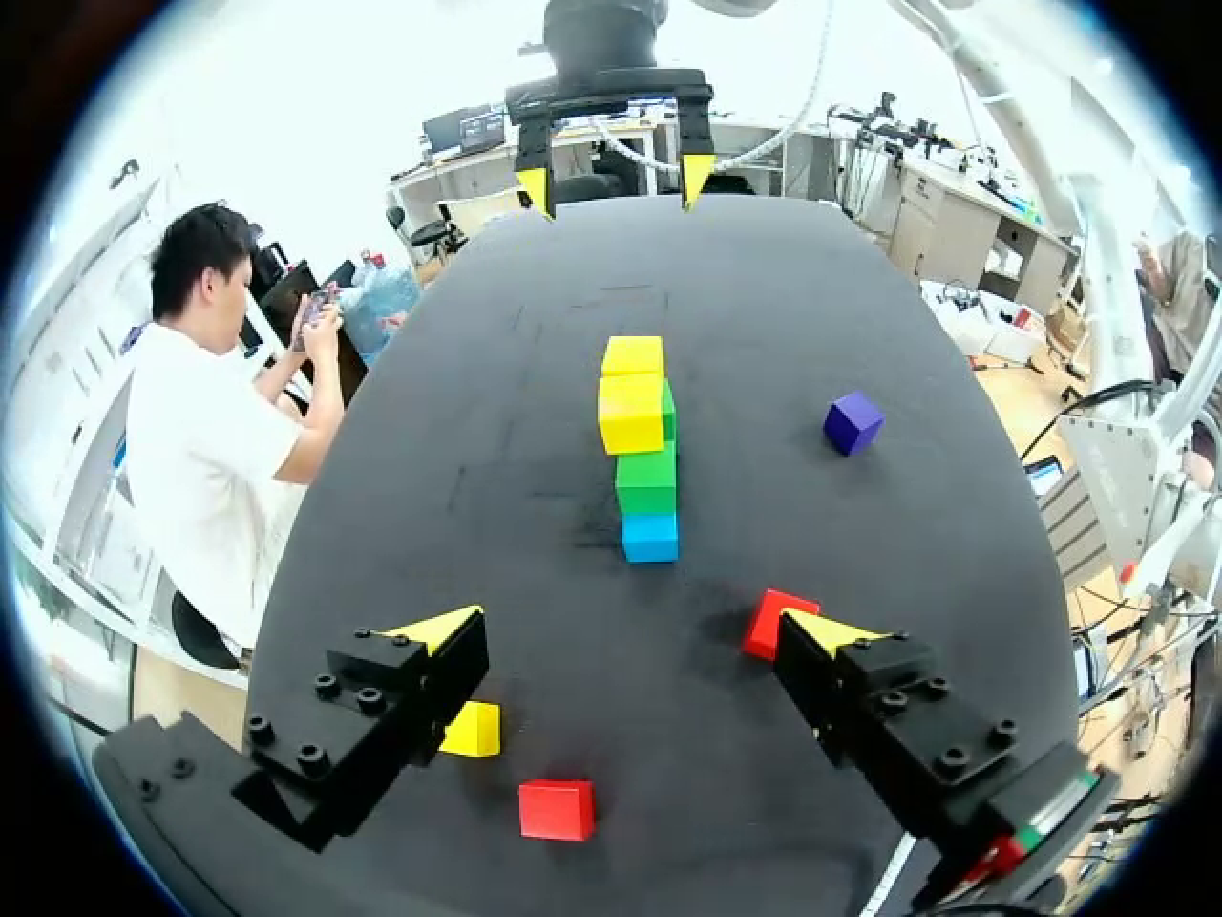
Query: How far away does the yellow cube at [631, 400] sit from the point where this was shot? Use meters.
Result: 0.195 m
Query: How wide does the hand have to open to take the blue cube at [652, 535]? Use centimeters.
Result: 2.9 cm
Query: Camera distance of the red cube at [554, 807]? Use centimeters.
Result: 13.7 cm
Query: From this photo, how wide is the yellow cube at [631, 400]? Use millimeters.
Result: 30 mm
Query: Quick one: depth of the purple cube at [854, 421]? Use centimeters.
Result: 24.7 cm
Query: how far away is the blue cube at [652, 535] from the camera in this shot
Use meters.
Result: 0.216 m
